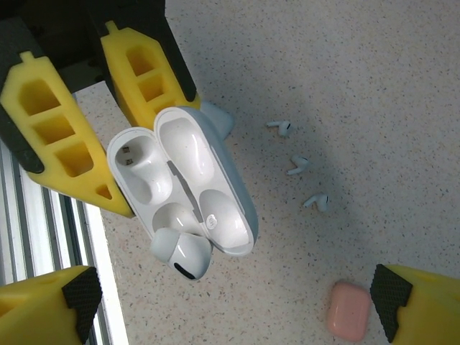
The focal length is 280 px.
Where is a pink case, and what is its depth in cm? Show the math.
Location: (348, 310)
Opposite edges: (329, 307), (369, 315)
Size in pixels = √((369 − 329)² + (315 − 307)²) = 41 px
Physical size ≈ 4.5 cm
Depth = focal length × physical size ÷ size in pixels = 280 × 4.5 ÷ 41 = 30.7 cm
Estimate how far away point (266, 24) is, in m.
0.438
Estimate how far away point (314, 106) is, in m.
0.404
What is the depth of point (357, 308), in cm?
31.4
